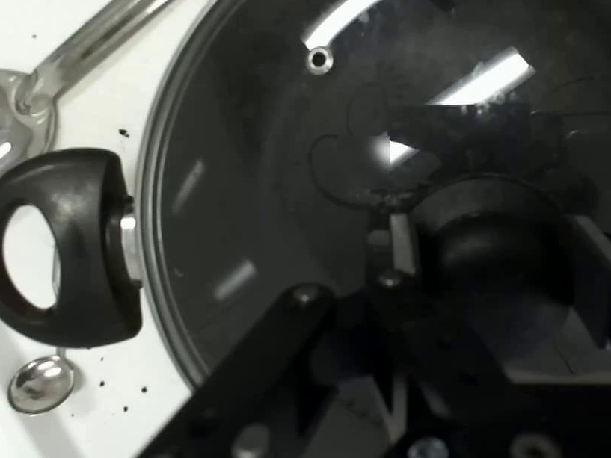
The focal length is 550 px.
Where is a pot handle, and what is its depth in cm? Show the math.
Pixel: (67, 182)
Edge pixels: (43, 155), (61, 346)
Size in the image = sqrt((61 - 43)^2 + (346 - 155)^2) = 192 px
True size ≈ 7.8 cm
Distance = focal length * true size / size in the image = 550 * 7.8 / 192 = 22.3 cm
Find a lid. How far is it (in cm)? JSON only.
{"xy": [566, 55], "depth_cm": 21.1}
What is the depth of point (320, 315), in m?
0.112
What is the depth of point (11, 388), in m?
0.336
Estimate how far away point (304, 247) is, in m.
0.227
